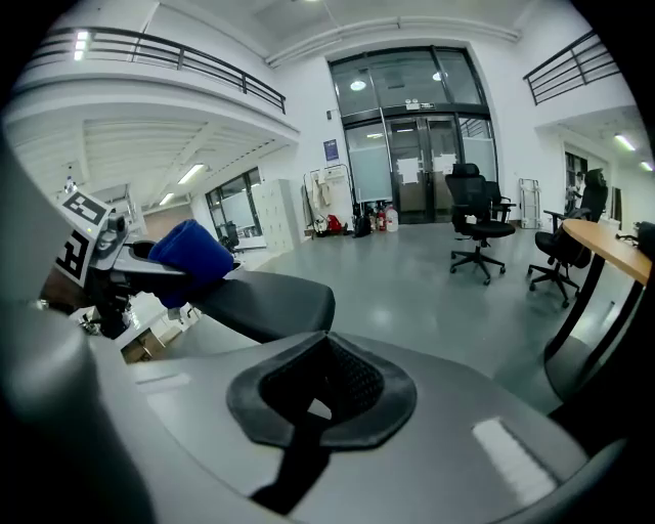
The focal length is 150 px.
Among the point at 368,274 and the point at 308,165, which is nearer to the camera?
the point at 368,274

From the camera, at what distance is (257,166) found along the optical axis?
3.74m

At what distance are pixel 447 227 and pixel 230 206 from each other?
628.7cm

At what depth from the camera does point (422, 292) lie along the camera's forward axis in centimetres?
119.9

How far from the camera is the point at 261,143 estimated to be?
3098 mm

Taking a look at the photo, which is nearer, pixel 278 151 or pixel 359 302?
pixel 359 302

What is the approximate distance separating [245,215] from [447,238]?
215.28 inches

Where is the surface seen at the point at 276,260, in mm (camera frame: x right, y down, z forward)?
(-972, 98, 2851)

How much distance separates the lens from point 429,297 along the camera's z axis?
43.83 inches

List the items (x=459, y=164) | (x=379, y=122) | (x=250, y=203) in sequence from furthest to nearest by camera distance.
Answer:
(x=250, y=203) > (x=379, y=122) > (x=459, y=164)

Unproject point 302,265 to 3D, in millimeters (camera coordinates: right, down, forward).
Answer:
(-391, 158, 2342)

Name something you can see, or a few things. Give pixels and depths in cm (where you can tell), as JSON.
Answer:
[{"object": "cloth", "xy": [189, 257], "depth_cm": 15.7}, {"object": "desk", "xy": [605, 246]}]

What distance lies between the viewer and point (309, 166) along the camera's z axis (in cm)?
315.9

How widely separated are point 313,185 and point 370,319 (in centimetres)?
281.1

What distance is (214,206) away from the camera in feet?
16.49

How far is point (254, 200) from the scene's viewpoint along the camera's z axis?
142.56 inches

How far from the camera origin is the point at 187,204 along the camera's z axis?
15.878 ft

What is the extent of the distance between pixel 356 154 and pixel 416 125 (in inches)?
56.36
